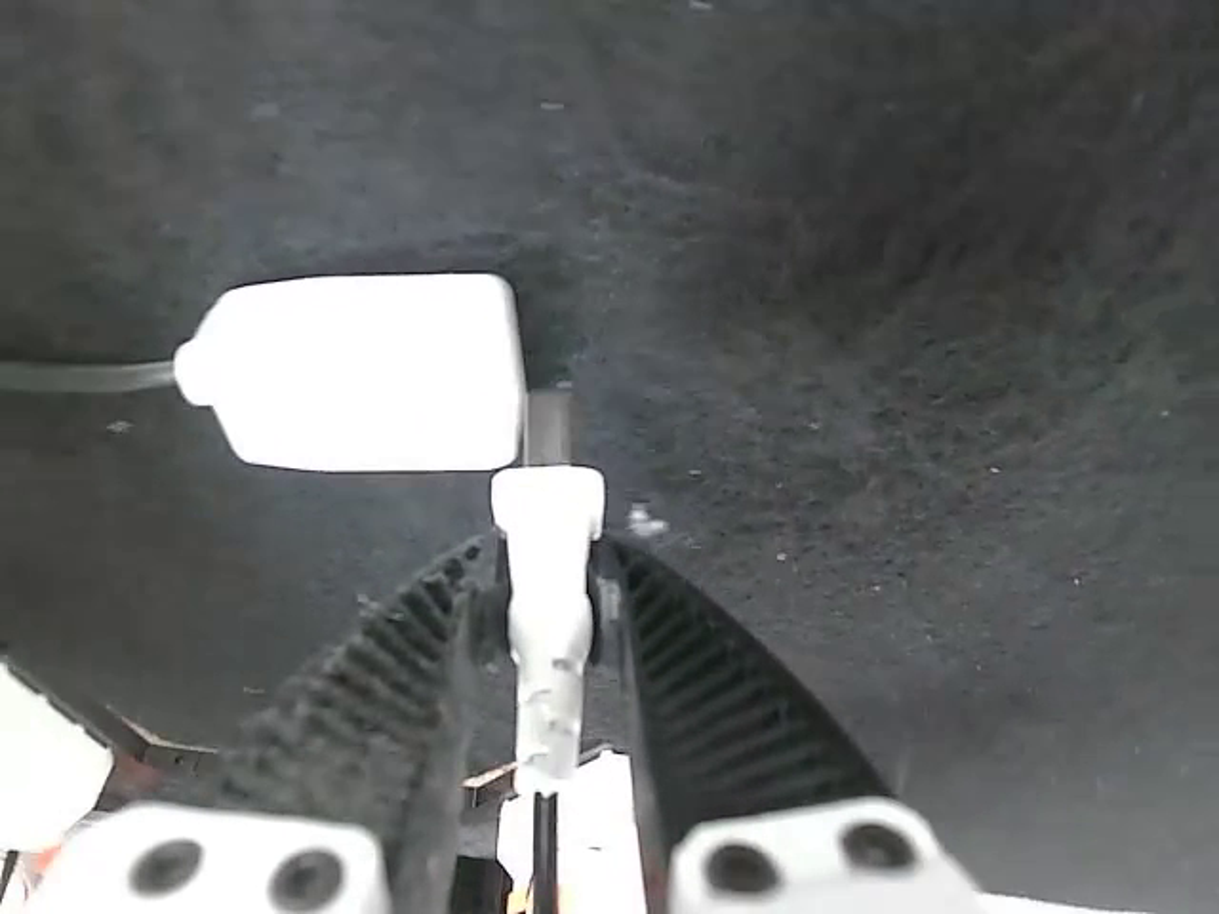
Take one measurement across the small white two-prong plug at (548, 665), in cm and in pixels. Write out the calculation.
Real span ≈ 4.6 cm
Opposite edges: (548, 467), (548, 794)
Apparent span = 794 − 467 = 327 px
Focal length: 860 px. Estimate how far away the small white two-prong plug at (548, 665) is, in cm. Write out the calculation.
Depth = focal length × real span ÷ apparent span = 860 × 4.6 ÷ 327 = 12.1 cm
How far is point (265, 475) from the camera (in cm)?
17.9
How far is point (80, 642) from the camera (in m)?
0.221
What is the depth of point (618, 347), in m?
0.155
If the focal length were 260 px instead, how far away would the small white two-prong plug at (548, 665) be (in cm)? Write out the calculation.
Depth = focal length × real span ÷ apparent span = 260 × 4.6 ÷ 327 = 3.7 cm
